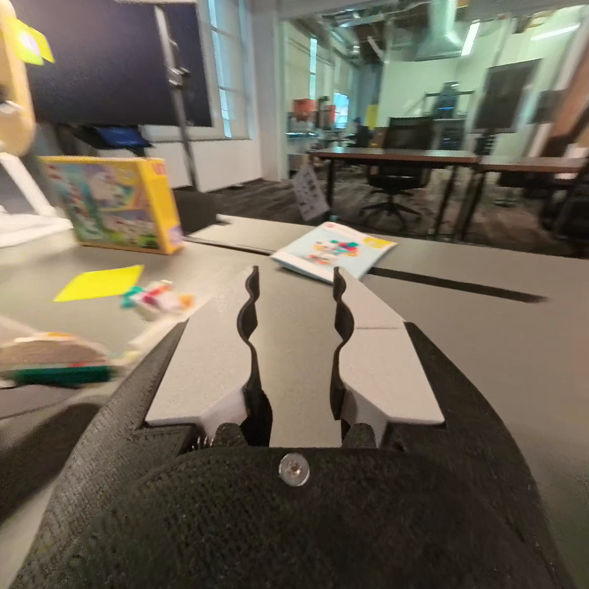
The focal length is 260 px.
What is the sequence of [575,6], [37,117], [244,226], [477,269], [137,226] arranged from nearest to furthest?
[477,269] < [137,226] < [244,226] < [37,117] < [575,6]

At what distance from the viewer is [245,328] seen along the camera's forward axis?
0.100 metres

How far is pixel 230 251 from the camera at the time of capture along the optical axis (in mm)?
439

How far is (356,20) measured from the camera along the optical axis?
459.7cm

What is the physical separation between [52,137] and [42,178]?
466 mm

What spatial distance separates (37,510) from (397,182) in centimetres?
285.4

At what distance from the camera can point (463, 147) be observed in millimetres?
4852

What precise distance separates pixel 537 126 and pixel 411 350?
617.8 cm

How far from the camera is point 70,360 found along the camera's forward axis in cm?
16.7

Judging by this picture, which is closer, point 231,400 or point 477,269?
point 231,400

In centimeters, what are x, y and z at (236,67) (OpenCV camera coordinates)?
(-93.4, -367.1, 412.6)

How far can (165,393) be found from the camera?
0.228ft

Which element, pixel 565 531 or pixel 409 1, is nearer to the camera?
pixel 565 531

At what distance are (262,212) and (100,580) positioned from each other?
3384 millimetres

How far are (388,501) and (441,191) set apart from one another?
512.8cm

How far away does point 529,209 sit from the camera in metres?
3.236

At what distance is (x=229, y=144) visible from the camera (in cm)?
429.5

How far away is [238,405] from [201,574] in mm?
33

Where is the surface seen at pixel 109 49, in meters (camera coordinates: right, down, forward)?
(-0.992, -1.316, 1.374)

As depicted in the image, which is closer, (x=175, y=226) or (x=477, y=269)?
(x=477, y=269)

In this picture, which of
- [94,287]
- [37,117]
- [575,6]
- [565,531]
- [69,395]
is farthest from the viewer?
[575,6]

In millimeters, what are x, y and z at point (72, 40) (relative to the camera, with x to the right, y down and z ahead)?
(-1075, -1232, 1242)

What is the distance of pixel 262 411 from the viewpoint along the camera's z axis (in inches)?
7.34
